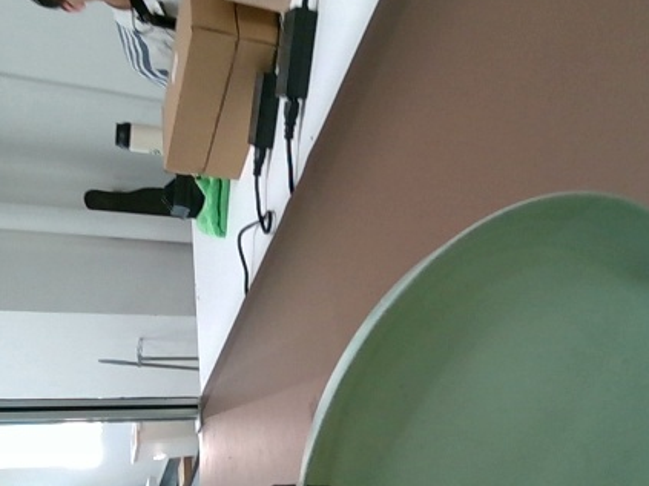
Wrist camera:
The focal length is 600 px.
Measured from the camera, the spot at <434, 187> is 439 mm away.
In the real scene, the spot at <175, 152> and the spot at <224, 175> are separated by 96 mm, point to point.
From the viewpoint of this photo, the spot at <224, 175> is 1025 mm away.
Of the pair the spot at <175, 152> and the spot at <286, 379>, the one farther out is the spot at <175, 152>.
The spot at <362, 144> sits 571 mm from the camera.
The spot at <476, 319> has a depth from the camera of 177 mm.
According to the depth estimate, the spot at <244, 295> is 961 mm from the camera.
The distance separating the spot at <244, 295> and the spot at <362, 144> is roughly 459 mm.
